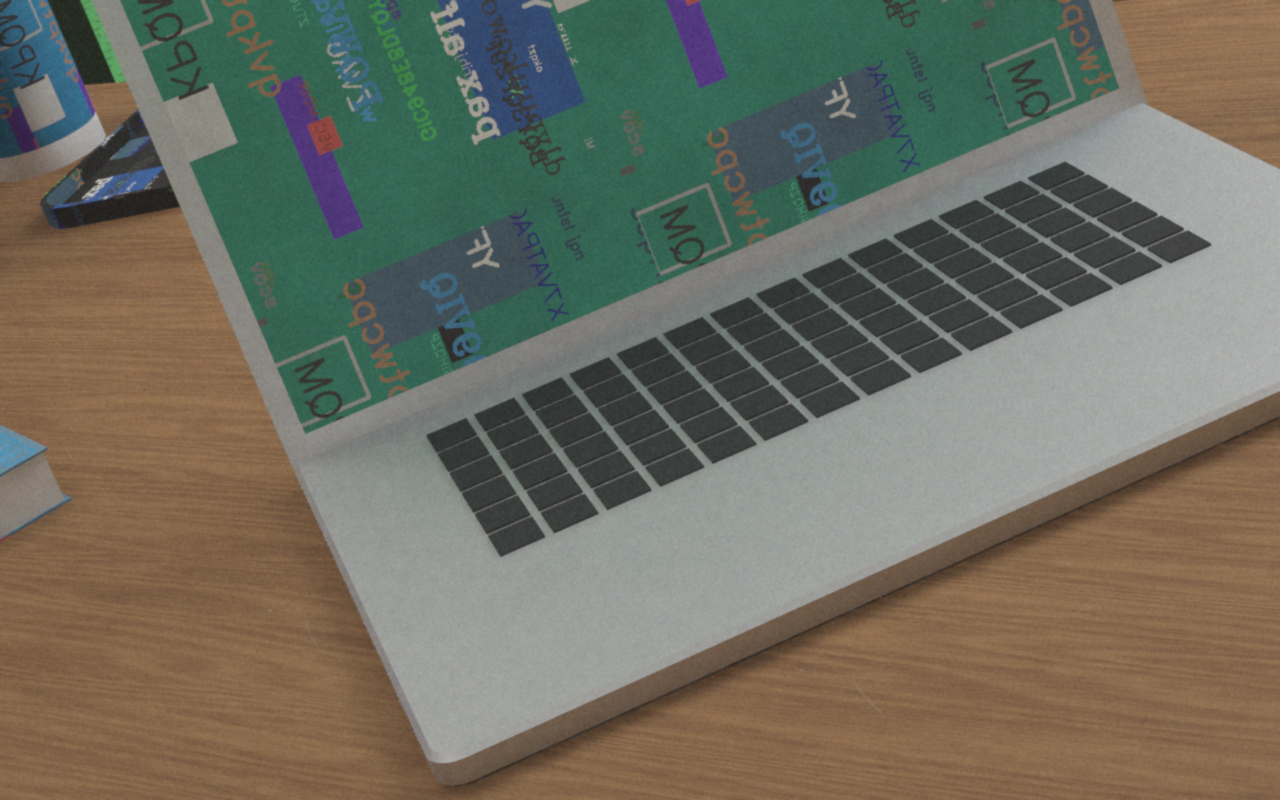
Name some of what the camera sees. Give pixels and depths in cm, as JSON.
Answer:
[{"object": "laptop", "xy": [694, 310], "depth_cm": 92.8}]

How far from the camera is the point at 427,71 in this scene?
909mm

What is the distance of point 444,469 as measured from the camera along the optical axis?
874mm

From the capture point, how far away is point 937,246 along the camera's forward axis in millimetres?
908

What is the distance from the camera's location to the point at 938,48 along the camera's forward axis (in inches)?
37.38

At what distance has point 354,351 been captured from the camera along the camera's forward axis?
36.08 inches

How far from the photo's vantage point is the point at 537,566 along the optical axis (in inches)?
31.08

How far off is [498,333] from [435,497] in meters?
0.094

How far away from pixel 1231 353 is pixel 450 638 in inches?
10.14

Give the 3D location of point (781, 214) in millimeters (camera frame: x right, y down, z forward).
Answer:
(54, -71, 945)

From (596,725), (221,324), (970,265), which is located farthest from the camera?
(221,324)

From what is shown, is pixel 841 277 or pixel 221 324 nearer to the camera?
pixel 841 277

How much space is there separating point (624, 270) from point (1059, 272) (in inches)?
6.66

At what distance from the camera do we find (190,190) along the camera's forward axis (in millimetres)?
897

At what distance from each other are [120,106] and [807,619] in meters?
0.875

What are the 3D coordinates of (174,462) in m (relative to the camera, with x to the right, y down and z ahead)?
(-0.185, 0.025, 0.985)

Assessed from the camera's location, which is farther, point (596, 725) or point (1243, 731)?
point (596, 725)

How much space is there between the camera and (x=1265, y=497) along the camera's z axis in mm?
716
